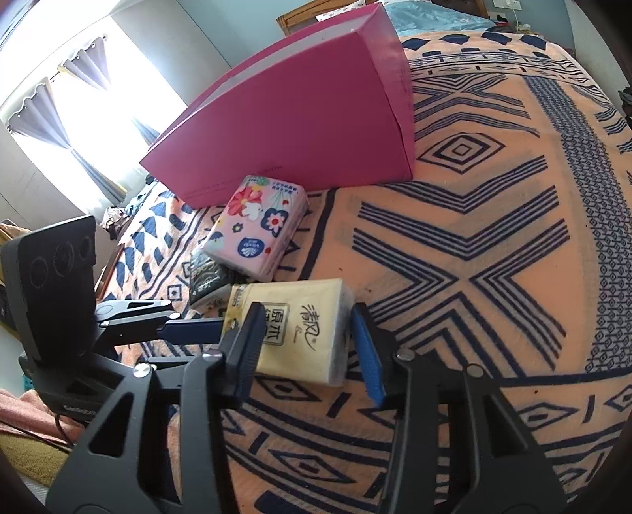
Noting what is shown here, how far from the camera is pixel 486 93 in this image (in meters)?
0.156

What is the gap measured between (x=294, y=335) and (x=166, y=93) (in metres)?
2.788

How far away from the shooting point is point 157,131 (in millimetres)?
2004

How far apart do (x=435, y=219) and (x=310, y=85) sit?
0.105 metres

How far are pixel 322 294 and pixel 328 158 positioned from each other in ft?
0.316

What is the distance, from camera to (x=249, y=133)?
0.158 m

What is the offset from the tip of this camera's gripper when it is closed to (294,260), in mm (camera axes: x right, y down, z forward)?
(-9, -28, 41)

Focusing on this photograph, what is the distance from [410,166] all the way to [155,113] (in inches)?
110.24

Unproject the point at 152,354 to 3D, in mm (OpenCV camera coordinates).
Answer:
(-155, 107, 191)

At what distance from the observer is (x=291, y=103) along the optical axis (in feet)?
0.415

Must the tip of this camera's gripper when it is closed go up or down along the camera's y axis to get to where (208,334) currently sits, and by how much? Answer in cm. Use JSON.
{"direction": "down", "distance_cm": 2.1}

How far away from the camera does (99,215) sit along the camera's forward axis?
1741 mm

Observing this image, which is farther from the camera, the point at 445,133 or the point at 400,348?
the point at 445,133

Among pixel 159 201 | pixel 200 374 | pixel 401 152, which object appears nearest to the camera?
pixel 200 374

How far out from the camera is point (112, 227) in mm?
1602

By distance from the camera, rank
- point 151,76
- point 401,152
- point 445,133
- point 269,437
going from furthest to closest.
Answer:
point 151,76, point 445,133, point 401,152, point 269,437

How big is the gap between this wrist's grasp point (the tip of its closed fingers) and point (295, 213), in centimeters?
7.8

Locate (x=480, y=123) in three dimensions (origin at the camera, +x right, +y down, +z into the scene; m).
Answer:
(0.145, -0.104, 0.144)

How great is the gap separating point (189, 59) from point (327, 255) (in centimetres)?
293.1

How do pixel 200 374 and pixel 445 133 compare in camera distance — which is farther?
pixel 445 133

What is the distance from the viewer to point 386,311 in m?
0.119

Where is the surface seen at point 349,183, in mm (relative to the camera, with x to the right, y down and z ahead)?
(33, -49, 177)

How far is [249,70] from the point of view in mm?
321

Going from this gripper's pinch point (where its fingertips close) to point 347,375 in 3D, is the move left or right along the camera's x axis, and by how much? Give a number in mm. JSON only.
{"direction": "right", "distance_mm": 20}

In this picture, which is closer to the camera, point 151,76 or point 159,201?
point 159,201

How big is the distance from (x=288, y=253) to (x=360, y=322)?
0.290 ft

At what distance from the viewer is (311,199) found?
0.195 m
